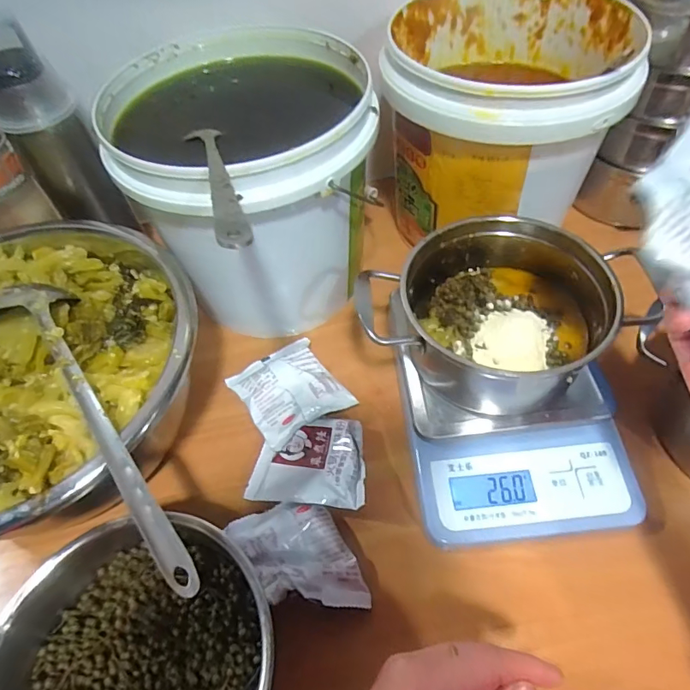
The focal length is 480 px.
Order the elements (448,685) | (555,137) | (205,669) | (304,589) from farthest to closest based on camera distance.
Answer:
(555,137), (304,589), (205,669), (448,685)

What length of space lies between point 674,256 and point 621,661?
25.2 centimetres

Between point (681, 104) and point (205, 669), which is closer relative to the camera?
point (205, 669)

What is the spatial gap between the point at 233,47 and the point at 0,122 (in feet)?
0.636

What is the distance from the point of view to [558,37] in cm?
46.4

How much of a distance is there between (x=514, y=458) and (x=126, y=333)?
310 mm

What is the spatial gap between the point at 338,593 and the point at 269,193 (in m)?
0.274

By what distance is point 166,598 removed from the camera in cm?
30.8

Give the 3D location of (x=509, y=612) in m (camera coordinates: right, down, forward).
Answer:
(0.111, 0.180, 0.321)

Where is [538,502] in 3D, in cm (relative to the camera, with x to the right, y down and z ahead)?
(14.1, 11.5, 34.7)

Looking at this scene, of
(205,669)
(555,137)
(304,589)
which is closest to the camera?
(205,669)

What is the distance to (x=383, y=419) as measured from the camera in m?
0.413

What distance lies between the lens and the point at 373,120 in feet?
1.181

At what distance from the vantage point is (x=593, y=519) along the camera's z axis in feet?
1.120

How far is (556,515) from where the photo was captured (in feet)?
1.121

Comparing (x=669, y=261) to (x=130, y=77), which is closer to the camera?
(x=669, y=261)

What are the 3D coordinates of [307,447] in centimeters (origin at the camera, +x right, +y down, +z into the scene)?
(-3.0, 8.3, 38.6)

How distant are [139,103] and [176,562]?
1.187 feet

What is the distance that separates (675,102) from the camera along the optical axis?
0.450 m

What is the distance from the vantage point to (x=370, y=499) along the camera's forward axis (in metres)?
0.371

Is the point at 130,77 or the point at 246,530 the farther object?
the point at 130,77

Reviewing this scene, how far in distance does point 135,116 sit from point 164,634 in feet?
1.288

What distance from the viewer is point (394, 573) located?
34.3 centimetres
